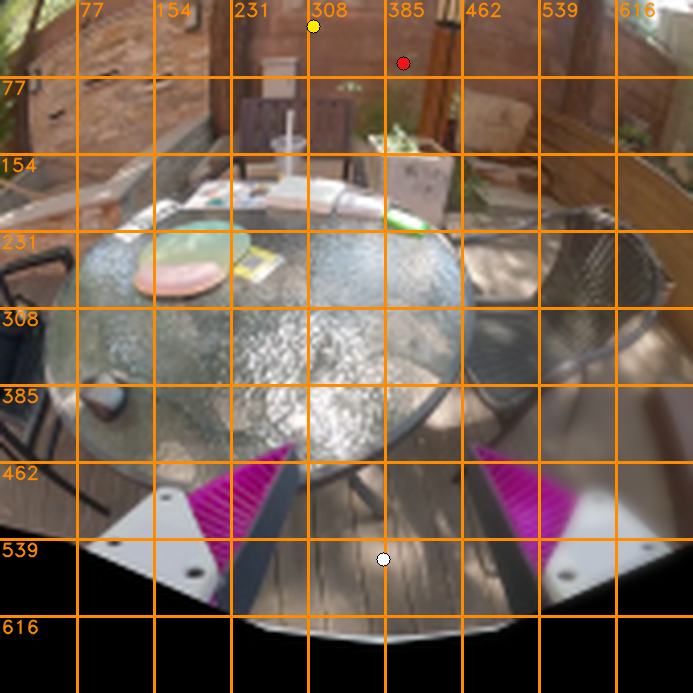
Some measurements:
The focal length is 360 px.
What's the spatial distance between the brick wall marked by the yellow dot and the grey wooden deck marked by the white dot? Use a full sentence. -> Measured point to point, the brick wall marked by the yellow dot and the grey wooden deck marked by the white dot are 3.83 meters apart.
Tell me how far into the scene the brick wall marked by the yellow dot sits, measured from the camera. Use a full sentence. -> From the lens, the brick wall marked by the yellow dot is about 2.30 meters away.
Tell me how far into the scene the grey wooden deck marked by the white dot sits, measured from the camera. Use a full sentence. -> Relative to the camera, the grey wooden deck marked by the white dot sits at a depth of 0.81 meters.
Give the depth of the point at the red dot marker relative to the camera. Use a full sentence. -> The distance between the lens and the point at the red dot marker is 2.63 meters.
